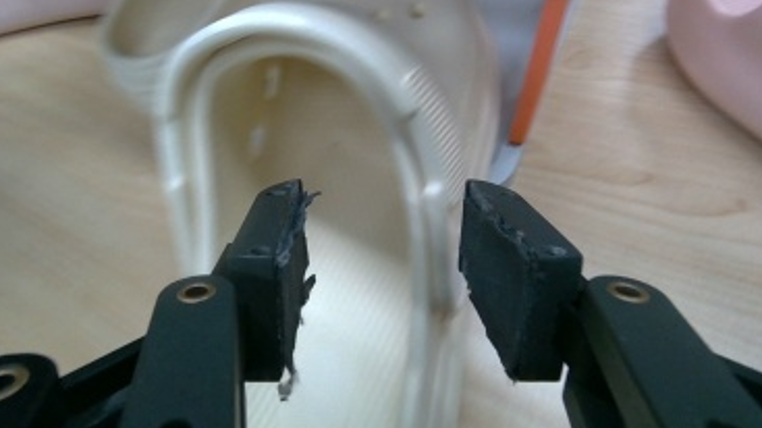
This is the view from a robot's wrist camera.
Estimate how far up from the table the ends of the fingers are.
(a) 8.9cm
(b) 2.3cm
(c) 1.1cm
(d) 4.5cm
a
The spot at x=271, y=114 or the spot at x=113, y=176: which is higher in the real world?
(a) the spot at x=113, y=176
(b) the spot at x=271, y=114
b
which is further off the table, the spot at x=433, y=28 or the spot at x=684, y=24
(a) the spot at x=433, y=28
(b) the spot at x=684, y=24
a
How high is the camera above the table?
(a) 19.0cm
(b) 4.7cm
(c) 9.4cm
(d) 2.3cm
a
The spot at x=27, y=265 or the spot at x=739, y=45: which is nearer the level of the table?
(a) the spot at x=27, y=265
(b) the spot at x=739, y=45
a
